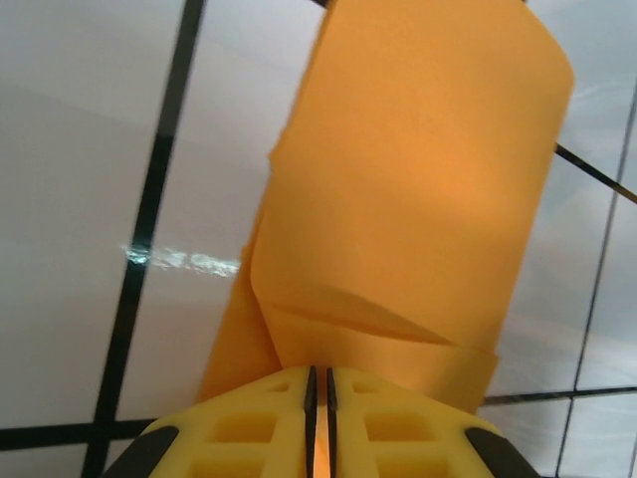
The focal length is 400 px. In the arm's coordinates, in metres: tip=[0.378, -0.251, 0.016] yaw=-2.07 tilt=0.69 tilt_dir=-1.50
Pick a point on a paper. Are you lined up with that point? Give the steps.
Paper: at (418, 179)
Spot straight below the gripper: (308, 375)
Error right in the picture ≈ 0.037 m
Error up in the picture ≈ 0.050 m
Picture right, in the arm's axes = (cos(yaw), sin(yaw)) = (cos(-2.07), sin(-2.07)) = (-0.479, -0.878)
Picture up, in the arm's axes = (-sin(yaw), cos(yaw)) = (0.878, -0.479)
Move = error right × picture right + error up × picture up = 0.037 × (-0.479, -0.878) + 0.050 × (0.878, -0.479) = (0.026, -0.056) m
New position = tip + move = (0.378, -0.251) + (0.026, -0.056) = (0.404, -0.307) m
Length of the move = √(0.026² + (-0.056)²) = 0.062 m
Lined up (within 0.02 m)? 0.062 ≥ 0.02, so no
